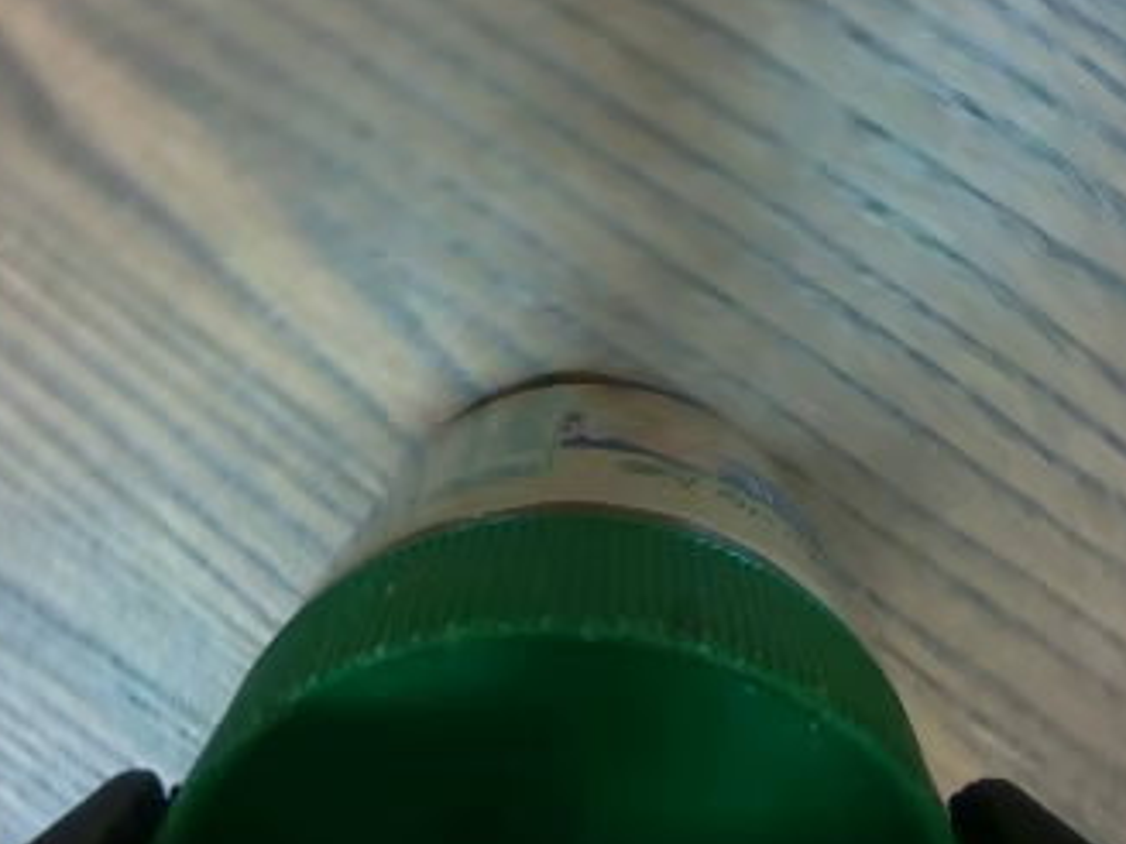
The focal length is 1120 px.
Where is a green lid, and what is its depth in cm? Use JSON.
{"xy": [564, 722], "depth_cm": 7.7}
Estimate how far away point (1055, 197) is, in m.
0.149
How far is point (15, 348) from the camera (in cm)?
15.9
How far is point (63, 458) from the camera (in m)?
0.162
